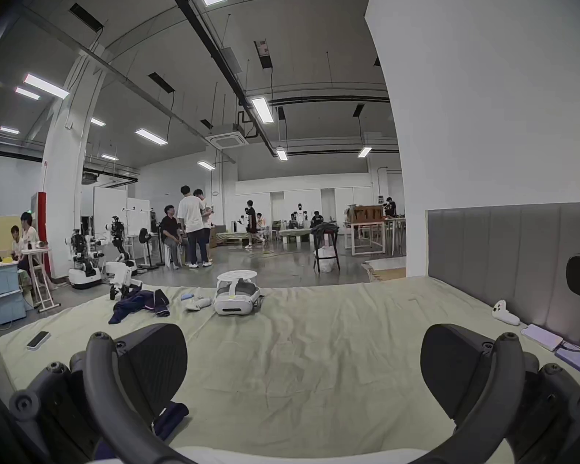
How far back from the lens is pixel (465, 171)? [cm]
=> That's 70.0 centimetres.
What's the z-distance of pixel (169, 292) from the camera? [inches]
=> It's roughly 41.1 inches from the lens.
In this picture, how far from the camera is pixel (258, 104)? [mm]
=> Somewhere near 3964 millimetres.
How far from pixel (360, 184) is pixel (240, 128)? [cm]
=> Best guess: 449.6 centimetres.
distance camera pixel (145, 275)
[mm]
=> About 3349 millimetres.
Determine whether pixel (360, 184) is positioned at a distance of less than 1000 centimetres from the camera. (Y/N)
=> Y
